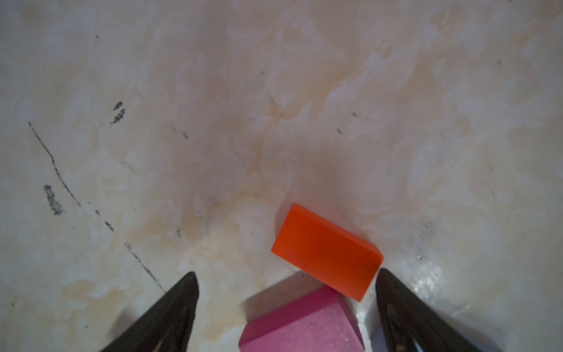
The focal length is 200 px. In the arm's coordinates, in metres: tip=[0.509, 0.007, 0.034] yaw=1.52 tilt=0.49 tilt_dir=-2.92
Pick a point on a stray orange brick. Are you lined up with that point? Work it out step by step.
Stray orange brick: pixel (327, 251)
Going straight down, the gripper lands at: (289, 265)
Gap right in the image ≈ 0.021 m
Gap up in the image ≈ 0.013 m
Image right, in the arm's axes = (cos(yaw), sin(yaw)) = (cos(1.52), sin(1.52)) = (0.051, 0.999)
Image up, in the arm's axes = (-sin(yaw), cos(yaw)) = (-0.999, 0.051)
Move = gap right × image right + gap up × image up = 0.021 × (0.051, 0.999) + 0.013 × (-0.999, 0.051) = (-0.012, 0.022) m
Goal = tip + move = (0.509, 0.007) + (-0.012, 0.022) = (0.497, 0.029) m
Distance to move = √((-0.012)² + 0.022²) = 0.025 m
Lined up (within 0.02 m)? 0.025 ≥ 0.02, so no
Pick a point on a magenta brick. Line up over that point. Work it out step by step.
Magenta brick: pixel (301, 329)
Going straight down, the gripper lands at: (289, 265)
Gap right in the image ≈ 0.008 m
Gap up in the image ≈ -0.026 m
Image right, in the arm's axes = (cos(yaw), sin(yaw)) = (cos(1.52), sin(1.52)) = (0.051, 0.999)
Image up, in the arm's axes = (-sin(yaw), cos(yaw)) = (-0.999, 0.051)
Move = gap right × image right + gap up × image up = 0.008 × (0.051, 0.999) + (-0.026) × (-0.999, 0.051) = (0.026, 0.007) m
Goal = tip + move = (0.509, 0.007) + (0.026, 0.007) = (0.535, 0.014) m
Distance to move = √(0.026² + 0.007²) = 0.027 m
Lined up before moving (within 0.02 m)? 0.027 ≥ 0.02, so no
